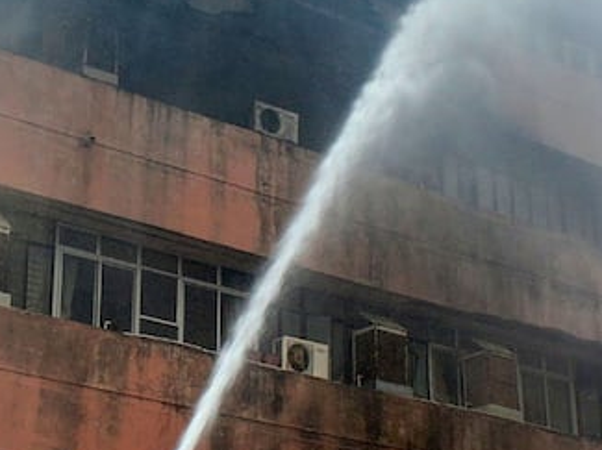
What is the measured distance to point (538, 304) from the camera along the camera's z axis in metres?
16.7

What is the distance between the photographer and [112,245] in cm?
1360

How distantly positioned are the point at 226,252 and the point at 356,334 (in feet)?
6.04

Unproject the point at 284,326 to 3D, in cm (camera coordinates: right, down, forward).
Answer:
(-18, 107, 1476)

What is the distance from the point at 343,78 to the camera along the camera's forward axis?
1675 centimetres

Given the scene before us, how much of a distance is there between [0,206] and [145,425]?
2419mm

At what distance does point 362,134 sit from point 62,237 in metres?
4.48

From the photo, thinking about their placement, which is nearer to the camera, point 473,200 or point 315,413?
point 315,413

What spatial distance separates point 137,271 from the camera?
13726 mm

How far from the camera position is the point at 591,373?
1797 cm

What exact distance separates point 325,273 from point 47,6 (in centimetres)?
398

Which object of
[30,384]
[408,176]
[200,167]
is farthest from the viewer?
[408,176]

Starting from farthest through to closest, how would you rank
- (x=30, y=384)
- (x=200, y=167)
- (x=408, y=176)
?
(x=408, y=176) > (x=200, y=167) > (x=30, y=384)

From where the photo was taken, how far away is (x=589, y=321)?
17.2 meters

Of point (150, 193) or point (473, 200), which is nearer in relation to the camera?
point (150, 193)

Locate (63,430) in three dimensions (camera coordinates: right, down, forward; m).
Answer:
(-2.05, 1.78, 12.01)

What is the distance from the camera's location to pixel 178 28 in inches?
605

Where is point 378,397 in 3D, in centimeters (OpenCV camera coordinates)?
(78, 175, 1439)

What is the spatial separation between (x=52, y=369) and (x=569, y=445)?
6573mm

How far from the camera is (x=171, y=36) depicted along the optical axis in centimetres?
1528

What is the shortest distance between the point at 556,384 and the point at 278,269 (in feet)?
15.4

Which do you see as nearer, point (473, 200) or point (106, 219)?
point (106, 219)

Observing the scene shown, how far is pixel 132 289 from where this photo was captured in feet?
44.7
